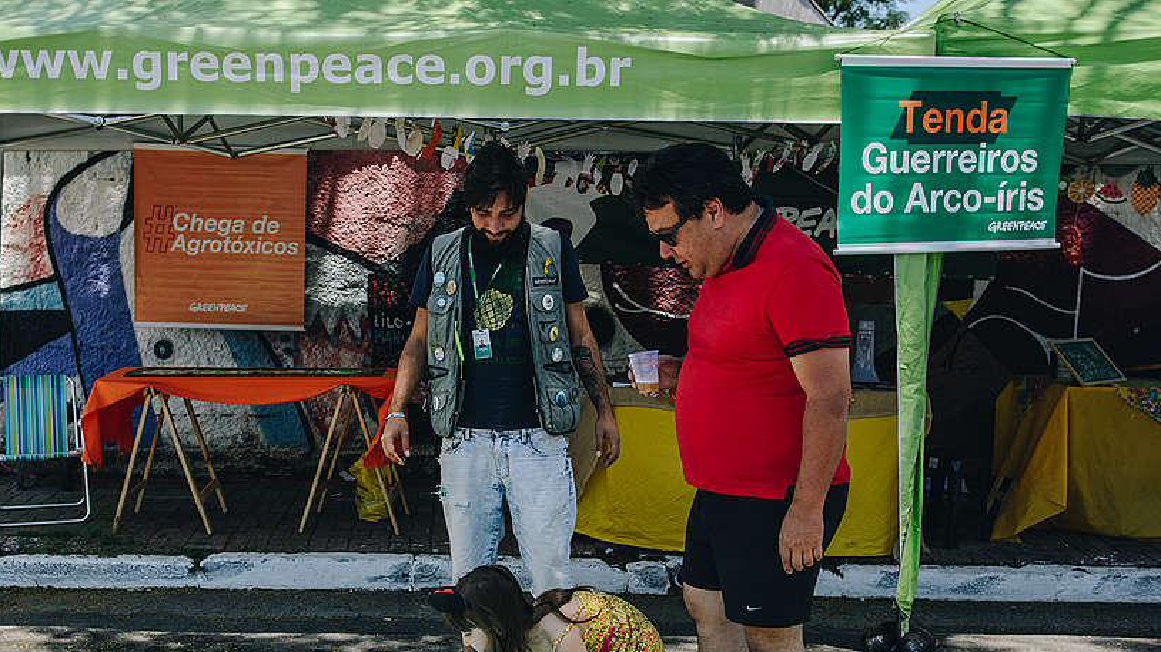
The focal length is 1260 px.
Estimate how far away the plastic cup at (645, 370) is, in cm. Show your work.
Edges: (643, 350), (644, 394)
Actual size ≈ 14.8 cm
Apparent size = √((644 − 643)² + (394 − 350)²) = 44 px
Depth = focal length × actual size / apparent size = 1260 × 14.8 / 44 = 423.8 cm
